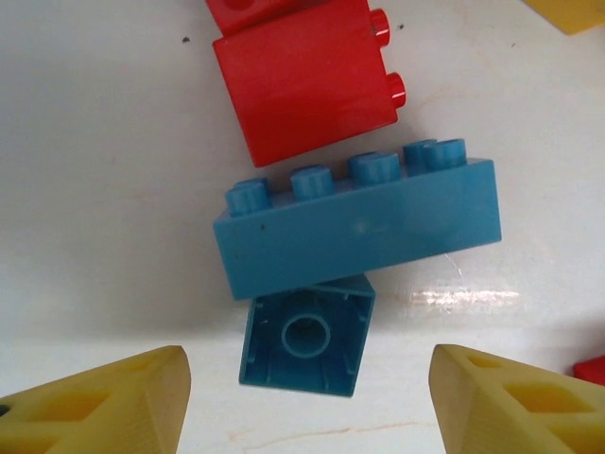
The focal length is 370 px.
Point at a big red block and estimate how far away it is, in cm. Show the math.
Position in the image: (309, 84)
Edges: (233, 103), (380, 54)
Size in the image = √((380 - 233)² + (103 - 54)²) = 155 px
Physical size ≈ 3.7 cm
Distance from the camera = focal length · physical size / size in the image = 370 · 3.7 / 155 = 8.8 cm
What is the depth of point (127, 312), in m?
0.12
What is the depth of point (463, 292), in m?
0.12
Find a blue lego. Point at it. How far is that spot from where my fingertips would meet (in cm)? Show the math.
Where the fingertips would meet: at (309, 364), depth ≈ 9.4 cm
Blue lego: at (389, 215), depth ≈ 8.1 cm
Ahead = object depth - fingertip depth = 8.1 - 9.4 = -1.3 cm
Right of the fingertips ≈ 1.7 cm
Down from the fingertips ≈ -3.7 cm
Distance = √(ahead² + right² + down²) = √((-1.3)² + 1.7² + (-3.7)²) = 4.3 cm
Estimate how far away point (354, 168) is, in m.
0.10
